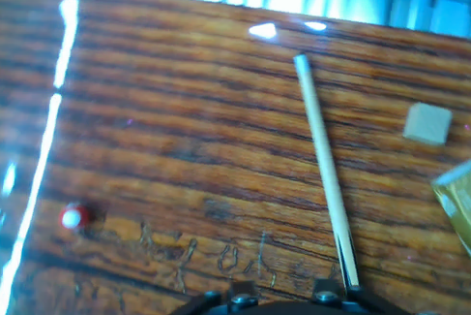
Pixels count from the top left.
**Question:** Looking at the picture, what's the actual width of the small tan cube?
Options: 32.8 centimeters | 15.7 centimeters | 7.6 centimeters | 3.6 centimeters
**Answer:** 3.6 centimeters

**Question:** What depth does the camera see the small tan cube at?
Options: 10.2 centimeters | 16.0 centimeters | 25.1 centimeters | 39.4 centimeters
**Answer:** 39.4 centimeters

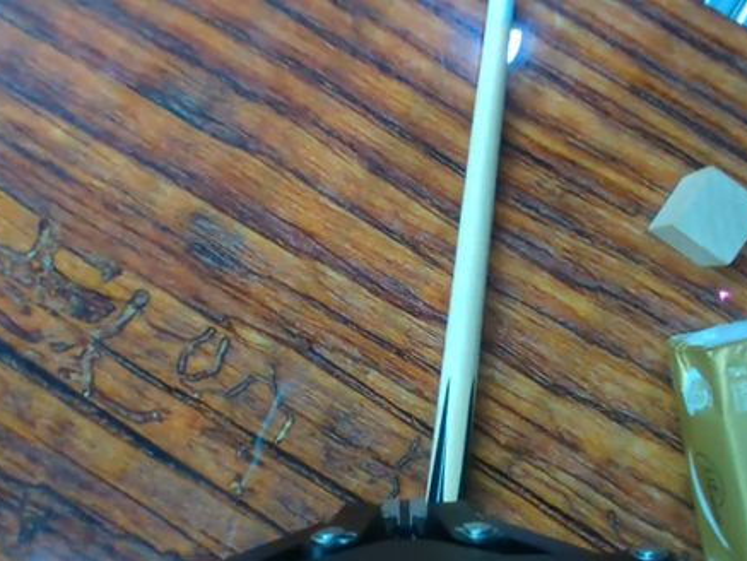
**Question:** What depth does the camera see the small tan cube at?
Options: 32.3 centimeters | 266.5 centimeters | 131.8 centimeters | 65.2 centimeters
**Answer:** 32.3 centimeters

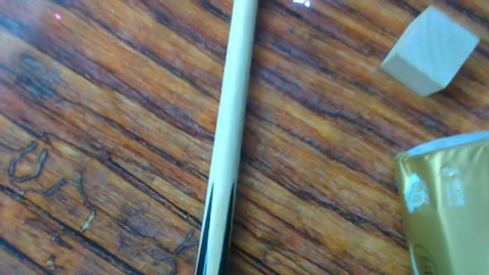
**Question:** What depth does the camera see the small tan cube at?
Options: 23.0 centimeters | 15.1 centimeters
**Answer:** 23.0 centimeters

